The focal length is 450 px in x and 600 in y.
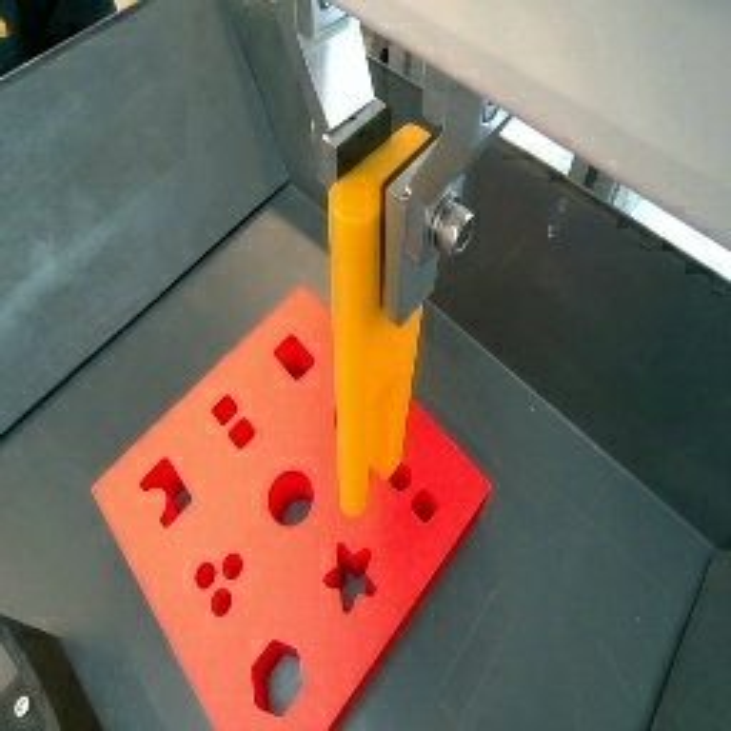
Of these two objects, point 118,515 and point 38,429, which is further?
point 38,429

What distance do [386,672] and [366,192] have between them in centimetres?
30.4

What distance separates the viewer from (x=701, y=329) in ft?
1.054

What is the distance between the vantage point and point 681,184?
6.3 centimetres

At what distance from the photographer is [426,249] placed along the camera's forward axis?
120 mm

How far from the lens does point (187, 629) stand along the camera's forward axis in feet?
1.013

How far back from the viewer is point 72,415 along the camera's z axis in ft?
1.443

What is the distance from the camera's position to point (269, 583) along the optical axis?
1.054 ft

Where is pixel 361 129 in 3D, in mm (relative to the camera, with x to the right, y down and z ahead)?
(1, -49, 124)

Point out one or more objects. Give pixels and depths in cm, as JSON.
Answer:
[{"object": "star", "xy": [355, 575], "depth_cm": 35.6}]

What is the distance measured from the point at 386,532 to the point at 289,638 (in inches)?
3.48

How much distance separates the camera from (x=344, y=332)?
0.149 metres

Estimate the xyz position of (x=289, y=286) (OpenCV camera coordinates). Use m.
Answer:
(-0.076, -0.066, 0.504)

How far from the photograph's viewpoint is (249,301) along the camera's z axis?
49.6cm

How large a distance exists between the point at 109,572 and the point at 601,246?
0.451 metres

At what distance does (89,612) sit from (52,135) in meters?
0.337

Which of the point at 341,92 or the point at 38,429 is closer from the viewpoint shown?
the point at 341,92

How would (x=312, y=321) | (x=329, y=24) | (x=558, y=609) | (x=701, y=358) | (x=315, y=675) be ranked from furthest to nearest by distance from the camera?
(x=312, y=321), (x=558, y=609), (x=701, y=358), (x=315, y=675), (x=329, y=24)
